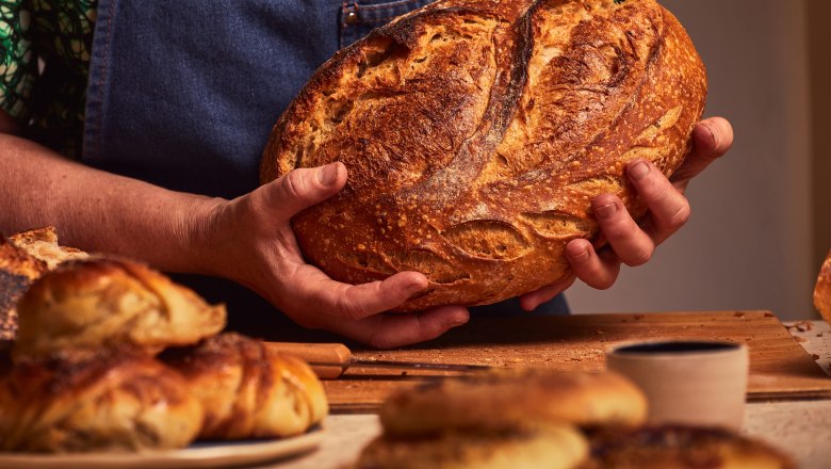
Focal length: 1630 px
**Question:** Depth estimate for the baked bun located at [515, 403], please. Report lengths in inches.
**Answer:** Maybe 30.1 inches.

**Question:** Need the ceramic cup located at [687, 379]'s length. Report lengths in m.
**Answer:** About 0.075 metres.

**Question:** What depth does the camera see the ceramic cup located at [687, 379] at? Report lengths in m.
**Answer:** Maybe 0.851 metres.

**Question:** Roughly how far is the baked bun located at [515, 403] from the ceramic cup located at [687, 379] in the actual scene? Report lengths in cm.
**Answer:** Straight line: 12.8 centimetres.

